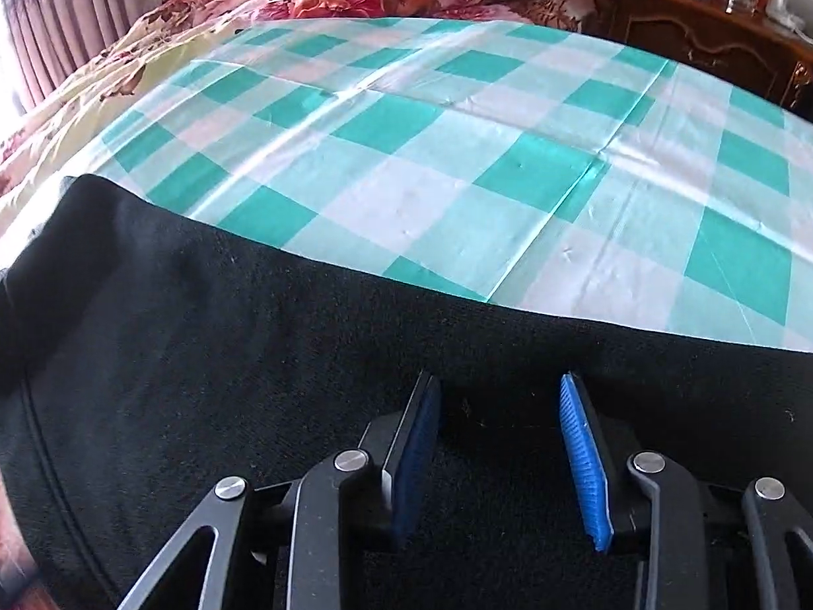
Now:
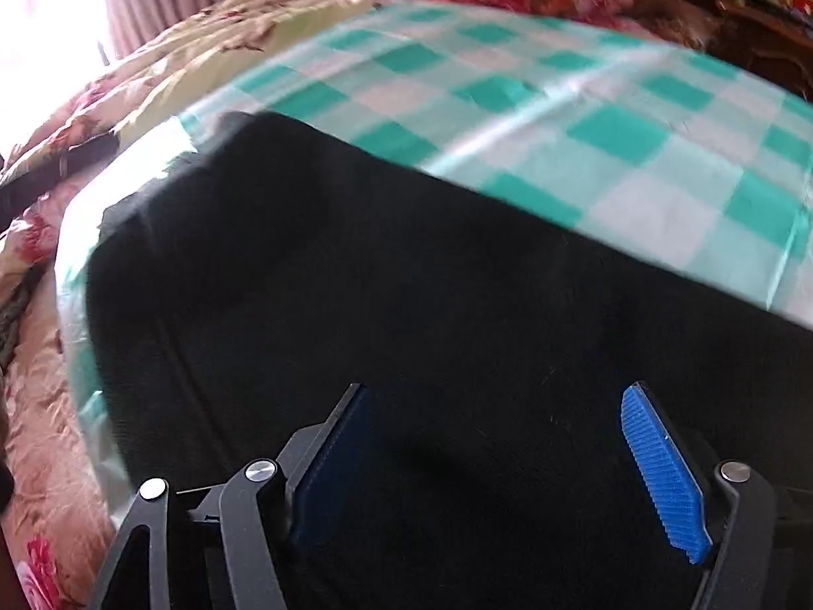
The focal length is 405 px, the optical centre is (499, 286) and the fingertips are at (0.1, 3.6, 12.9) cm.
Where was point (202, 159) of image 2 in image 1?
[42, 227]
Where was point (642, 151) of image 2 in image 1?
[403, 136]
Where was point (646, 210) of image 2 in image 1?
[384, 198]
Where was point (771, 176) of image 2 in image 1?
[562, 132]
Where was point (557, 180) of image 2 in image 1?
[306, 184]
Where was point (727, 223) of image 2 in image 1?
[475, 193]
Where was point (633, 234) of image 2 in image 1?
[358, 226]
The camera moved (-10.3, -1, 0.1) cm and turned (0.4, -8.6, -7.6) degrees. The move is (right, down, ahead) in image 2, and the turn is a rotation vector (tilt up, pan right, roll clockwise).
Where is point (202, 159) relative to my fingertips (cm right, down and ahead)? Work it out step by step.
Match in image 1: (42, 227)
Lens distortion: too large to triangulate
Depth by eye ≈ 19.2 cm
Right of the camera ≈ -18.4 cm
Down from the camera ≈ -7.8 cm
From the fingertips = (right, down, depth) - fingertips = (-18.4, -7.8, 19.2) - (0.1, 3.6, 12.9) = (-18.5, -11.4, 6.3) cm
If I closed now, would that point be between the fingertips? no
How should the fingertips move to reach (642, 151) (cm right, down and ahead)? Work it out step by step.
Match in image 1: (403, 136)
Lens distortion: too large to triangulate
Depth by eye ≈ 24.0 cm
Right of the camera ≈ 9.3 cm
Down from the camera ≈ -8.7 cm
From the fingertips = (right, down, depth) - fingertips = (9.3, -8.7, 24.0) - (0.1, 3.6, 12.9) = (9.2, -12.3, 11.1) cm
If I closed now, would that point be between the fingertips? no
